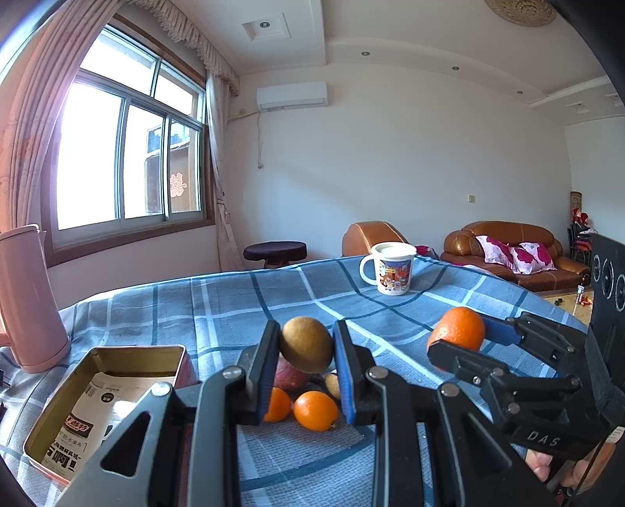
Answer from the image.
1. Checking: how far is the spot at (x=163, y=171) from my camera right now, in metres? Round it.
Approximately 1.54 m.
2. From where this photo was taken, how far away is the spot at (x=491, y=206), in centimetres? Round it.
225 cm or so.
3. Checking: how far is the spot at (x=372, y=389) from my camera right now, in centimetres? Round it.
7 cm or so.
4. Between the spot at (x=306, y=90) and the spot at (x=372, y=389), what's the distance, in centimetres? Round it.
About 278 cm, straight-line.
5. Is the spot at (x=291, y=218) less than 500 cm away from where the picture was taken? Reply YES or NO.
YES
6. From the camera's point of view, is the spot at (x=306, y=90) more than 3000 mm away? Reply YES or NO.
NO
